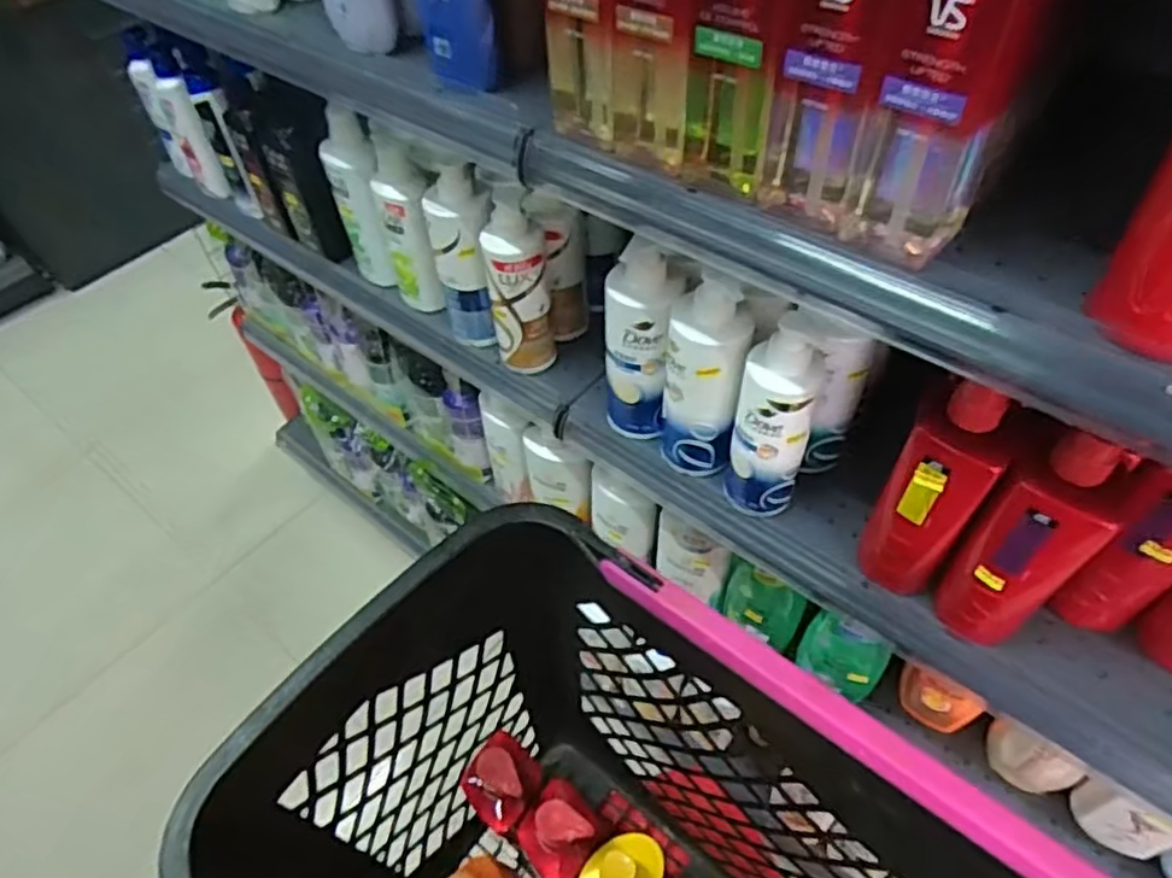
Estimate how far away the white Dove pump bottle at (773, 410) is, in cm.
66.8
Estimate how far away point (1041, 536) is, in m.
0.530
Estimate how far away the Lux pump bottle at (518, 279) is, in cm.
80.4
